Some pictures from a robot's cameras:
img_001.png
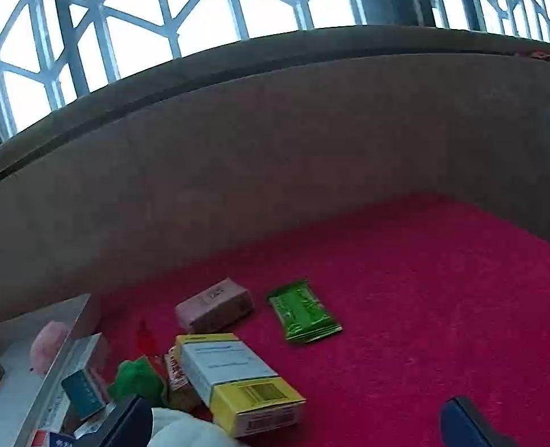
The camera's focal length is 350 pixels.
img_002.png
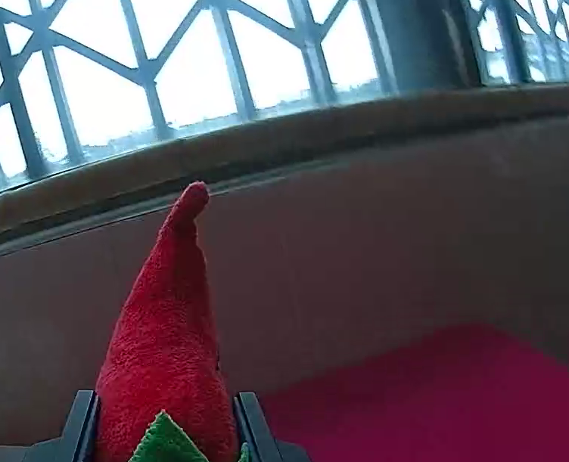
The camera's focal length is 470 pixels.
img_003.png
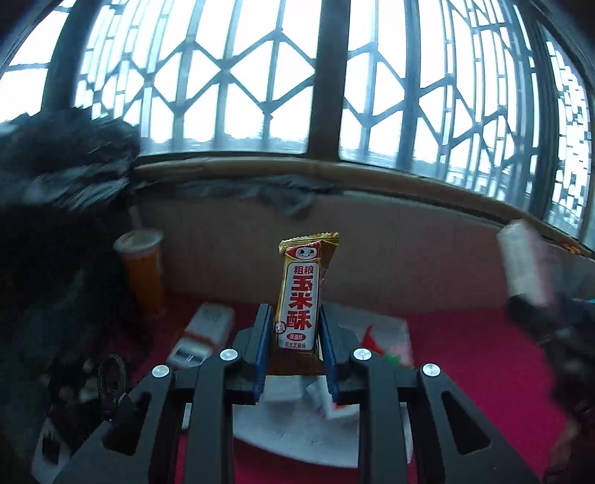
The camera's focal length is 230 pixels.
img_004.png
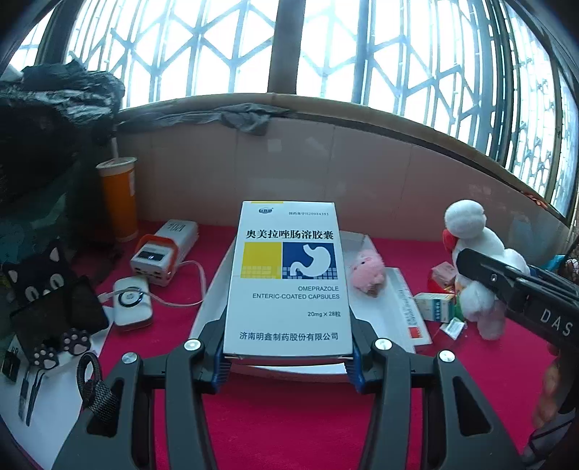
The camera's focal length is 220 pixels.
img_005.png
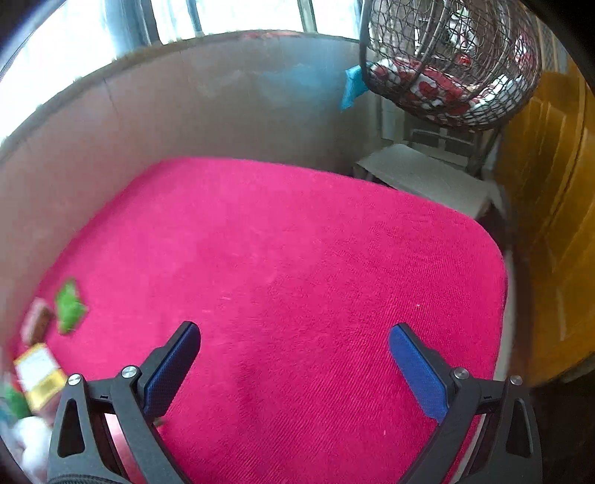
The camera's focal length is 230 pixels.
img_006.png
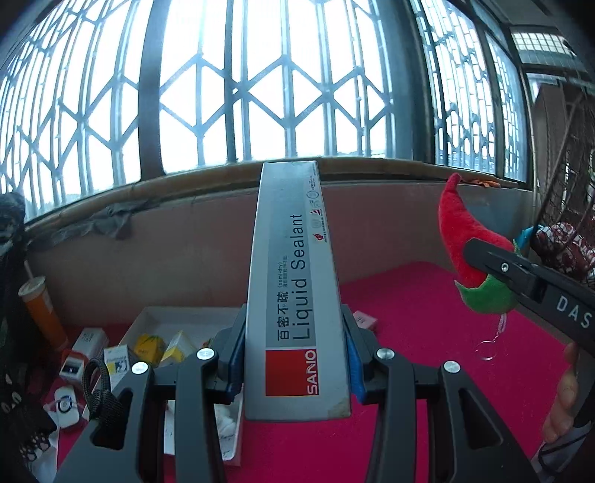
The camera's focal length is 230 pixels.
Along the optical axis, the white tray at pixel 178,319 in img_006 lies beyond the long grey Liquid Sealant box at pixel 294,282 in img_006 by 31 cm.
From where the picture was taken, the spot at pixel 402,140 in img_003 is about 49 cm away.
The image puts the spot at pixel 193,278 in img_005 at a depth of 19 cm.
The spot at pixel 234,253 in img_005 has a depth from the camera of 20 cm.
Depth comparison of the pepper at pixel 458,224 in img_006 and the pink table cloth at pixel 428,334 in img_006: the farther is the pink table cloth.
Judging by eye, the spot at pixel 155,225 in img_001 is 50 cm from the camera.
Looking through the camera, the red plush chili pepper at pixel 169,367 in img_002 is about 11 cm away.
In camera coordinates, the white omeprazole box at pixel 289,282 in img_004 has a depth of 9 cm.
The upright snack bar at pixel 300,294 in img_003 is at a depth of 11 cm.
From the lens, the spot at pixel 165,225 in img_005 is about 24 cm away.
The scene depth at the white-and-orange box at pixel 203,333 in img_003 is 34 cm.
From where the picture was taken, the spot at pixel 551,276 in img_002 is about 67 cm away.
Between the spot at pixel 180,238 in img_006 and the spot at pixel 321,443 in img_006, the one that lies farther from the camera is the spot at pixel 180,238 in img_006.
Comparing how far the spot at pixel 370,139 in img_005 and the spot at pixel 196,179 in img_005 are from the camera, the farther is the spot at pixel 370,139 in img_005.
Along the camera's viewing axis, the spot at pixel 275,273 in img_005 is 18 cm out.
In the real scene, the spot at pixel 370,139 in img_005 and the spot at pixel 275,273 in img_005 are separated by 161 cm, point to point.
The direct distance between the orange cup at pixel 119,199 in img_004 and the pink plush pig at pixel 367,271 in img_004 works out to 46 cm.
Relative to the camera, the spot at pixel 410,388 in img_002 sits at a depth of 50 cm.
